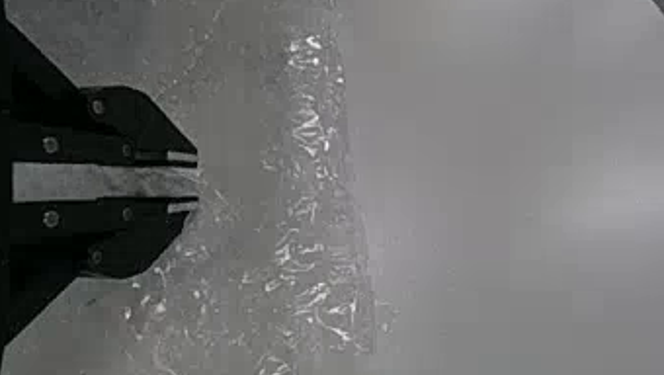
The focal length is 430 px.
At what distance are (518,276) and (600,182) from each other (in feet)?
0.334

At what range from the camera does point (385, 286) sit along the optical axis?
0.198 meters

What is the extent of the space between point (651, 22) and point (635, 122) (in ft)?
0.496

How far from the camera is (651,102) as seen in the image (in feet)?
1.025

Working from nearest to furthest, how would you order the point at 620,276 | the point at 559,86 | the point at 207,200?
the point at 207,200
the point at 620,276
the point at 559,86

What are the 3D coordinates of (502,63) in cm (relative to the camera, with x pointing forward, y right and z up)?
(30.0, 12.6, 9.1)

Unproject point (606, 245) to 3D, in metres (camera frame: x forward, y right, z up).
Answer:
(0.236, 0.162, -0.034)

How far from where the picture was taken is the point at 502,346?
0.195 meters

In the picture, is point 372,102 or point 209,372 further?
point 372,102

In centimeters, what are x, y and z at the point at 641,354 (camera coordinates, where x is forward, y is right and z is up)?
(20.6, 16.0, -8.7)

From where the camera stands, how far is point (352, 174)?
22.3 centimetres

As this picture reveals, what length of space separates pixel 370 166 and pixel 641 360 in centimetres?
17.2

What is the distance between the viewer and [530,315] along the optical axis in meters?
0.206

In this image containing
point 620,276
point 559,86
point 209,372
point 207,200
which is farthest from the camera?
point 559,86

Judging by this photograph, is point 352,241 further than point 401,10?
No

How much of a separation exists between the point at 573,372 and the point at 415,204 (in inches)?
4.39

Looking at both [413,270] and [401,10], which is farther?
[401,10]

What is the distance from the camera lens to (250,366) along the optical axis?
0.559ft

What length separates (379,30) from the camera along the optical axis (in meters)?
0.291

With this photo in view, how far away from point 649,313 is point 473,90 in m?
0.168

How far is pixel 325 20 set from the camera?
26.1 centimetres

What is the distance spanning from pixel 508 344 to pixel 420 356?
46 mm

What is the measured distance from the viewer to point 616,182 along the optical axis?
263 mm
